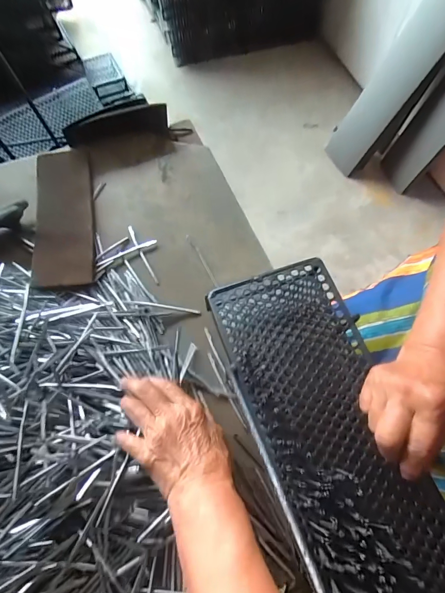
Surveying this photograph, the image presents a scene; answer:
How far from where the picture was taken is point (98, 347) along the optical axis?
0.449 metres

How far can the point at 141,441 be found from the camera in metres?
0.363

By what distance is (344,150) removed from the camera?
1262 millimetres

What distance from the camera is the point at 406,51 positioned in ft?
3.352

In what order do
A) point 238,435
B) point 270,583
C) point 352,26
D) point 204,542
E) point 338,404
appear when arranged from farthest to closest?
1. point 352,26
2. point 238,435
3. point 338,404
4. point 204,542
5. point 270,583

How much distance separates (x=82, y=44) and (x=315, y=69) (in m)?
1.231

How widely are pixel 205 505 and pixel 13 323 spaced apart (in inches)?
13.13

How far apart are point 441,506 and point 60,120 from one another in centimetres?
116.0

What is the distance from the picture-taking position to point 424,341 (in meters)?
0.364

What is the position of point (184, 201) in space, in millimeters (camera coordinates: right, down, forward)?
(-61, -152, 560)

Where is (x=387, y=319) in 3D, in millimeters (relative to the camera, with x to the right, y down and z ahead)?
(218, 30, 466)

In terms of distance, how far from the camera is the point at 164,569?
14.58 inches

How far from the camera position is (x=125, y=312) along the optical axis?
47.4 centimetres

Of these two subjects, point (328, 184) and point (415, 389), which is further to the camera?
point (328, 184)

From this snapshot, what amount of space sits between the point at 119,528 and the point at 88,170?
500 millimetres

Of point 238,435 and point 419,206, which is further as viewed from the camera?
point 419,206

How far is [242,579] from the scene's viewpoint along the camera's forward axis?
24.9 centimetres

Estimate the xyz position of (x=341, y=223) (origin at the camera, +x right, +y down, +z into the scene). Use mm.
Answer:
(382, -236, 1129)

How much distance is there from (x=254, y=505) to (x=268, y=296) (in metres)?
0.239

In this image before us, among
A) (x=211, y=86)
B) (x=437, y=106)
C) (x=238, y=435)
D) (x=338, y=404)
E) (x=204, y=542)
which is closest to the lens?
(x=204, y=542)

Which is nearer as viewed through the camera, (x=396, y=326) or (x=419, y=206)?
(x=396, y=326)

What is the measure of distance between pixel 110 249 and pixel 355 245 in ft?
2.710

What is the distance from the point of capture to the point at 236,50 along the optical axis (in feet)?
4.892
